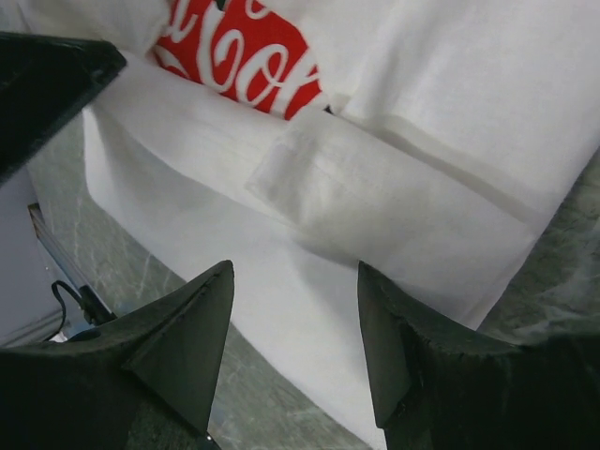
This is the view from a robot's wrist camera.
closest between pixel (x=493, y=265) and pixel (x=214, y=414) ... pixel (x=493, y=265)
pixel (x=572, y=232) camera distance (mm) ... 108
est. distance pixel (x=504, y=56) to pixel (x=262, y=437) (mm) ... 341
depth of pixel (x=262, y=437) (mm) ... 326
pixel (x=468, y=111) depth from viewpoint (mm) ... 108
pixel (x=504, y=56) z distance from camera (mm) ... 97
